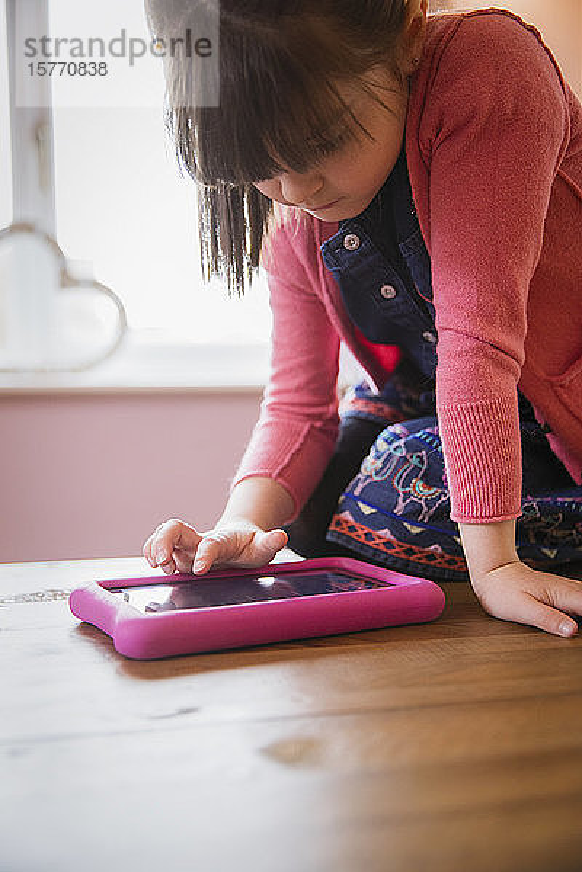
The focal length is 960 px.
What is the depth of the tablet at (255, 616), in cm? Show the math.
Edges: (89, 625), (437, 585)
Actual size ~ 25.9 cm
Apparent size = sqrt((437 - 89)**2 + (625 - 585)**2) = 350 px
Distance from the camera = focal length * actual size / apparent size = 960 * 25.9 / 350 = 71.0 cm
